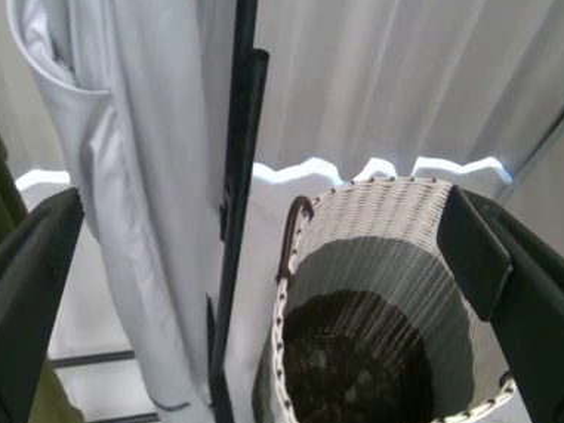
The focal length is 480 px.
Which is closer: the spot at (379,76), the spot at (304,348)?
Answer: The spot at (304,348)
what depth is the spot at (401,5) at
[centimetres]
Answer: 114.0cm
How far off is the spot at (268,22) from whoever took this picture (centimetres)?
Answer: 111.3cm
Say which is nearer to the lens: the spot at (372,160) or the spot at (92,339).
Answer: The spot at (92,339)
Give the 3D distance separating the spot at (304,348) and the spot at (295,116). [centimetres]
Answer: 63.7cm
Find the distance between the spot at (92,339) and the spot at (379,76). [centimetres]
Answer: 96.2cm
Estimate the distance from the camera to the spot at (295,116). [centimetres]
Answer: 133.9cm
